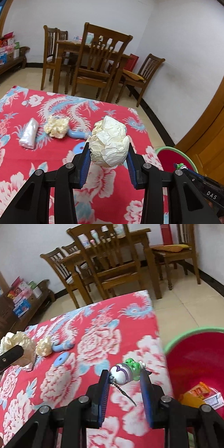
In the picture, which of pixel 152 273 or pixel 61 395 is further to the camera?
pixel 152 273

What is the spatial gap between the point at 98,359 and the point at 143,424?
6.09 inches

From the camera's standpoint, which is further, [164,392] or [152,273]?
[152,273]

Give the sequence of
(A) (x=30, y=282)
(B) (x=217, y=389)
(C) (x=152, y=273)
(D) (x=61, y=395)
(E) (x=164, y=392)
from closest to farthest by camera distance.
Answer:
(E) (x=164, y=392)
(D) (x=61, y=395)
(B) (x=217, y=389)
(C) (x=152, y=273)
(A) (x=30, y=282)

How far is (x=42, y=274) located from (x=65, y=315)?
8.225 ft

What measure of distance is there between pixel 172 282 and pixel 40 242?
244.5 cm

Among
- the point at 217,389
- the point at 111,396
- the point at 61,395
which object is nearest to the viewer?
the point at 111,396

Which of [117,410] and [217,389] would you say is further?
[217,389]

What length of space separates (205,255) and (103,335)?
1.52m

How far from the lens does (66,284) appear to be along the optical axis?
4.651 ft

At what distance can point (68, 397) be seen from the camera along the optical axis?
0.744ft

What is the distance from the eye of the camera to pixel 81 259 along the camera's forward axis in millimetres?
1015

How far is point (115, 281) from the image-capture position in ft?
3.30

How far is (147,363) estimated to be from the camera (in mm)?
219

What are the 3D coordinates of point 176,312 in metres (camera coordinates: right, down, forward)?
(0.564, -0.210, 1.074)

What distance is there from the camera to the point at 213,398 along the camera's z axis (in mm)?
296

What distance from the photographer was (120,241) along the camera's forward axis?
79.3 centimetres

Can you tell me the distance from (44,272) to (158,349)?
2.84 m

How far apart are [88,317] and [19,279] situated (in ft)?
9.06

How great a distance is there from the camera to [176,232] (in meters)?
1.27

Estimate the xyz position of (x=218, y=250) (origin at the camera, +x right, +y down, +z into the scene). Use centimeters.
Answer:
(96.2, -82.8, 75.3)

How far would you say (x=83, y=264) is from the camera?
2.00 meters

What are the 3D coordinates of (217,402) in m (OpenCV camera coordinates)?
(0.324, 0.210, 0.278)
